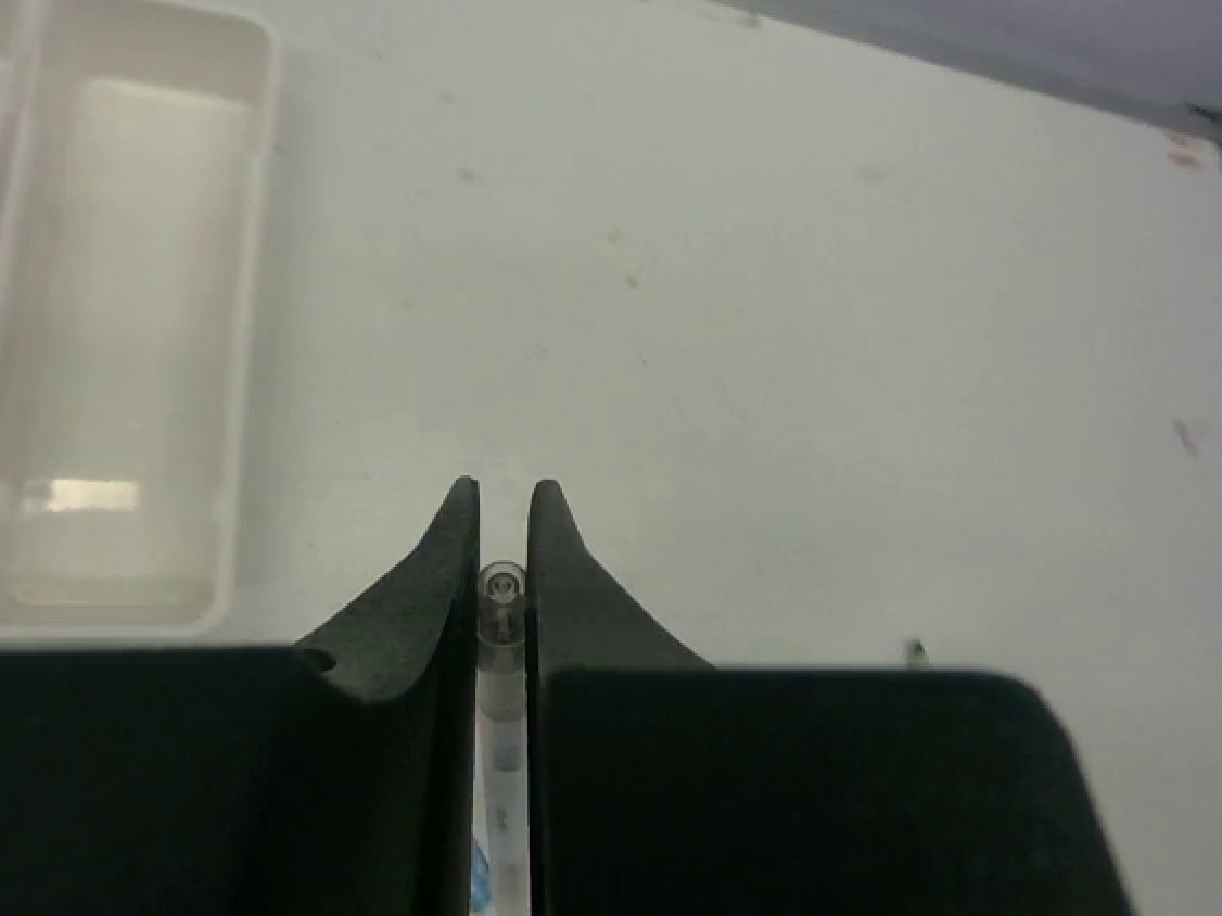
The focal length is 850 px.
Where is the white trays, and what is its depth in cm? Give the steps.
Location: (244, 261)
Edges: (74, 630), (192, 7)
Span in the image = sqrt((192 - 74)**2 + (630 - 7)**2) = 634 px
Real span ~ 27.2 cm
Depth = focal length * real span / span in the image = 850 * 27.2 / 634 = 36.5 cm
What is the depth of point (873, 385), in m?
0.520
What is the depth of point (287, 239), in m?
0.422
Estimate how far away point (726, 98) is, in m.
0.536
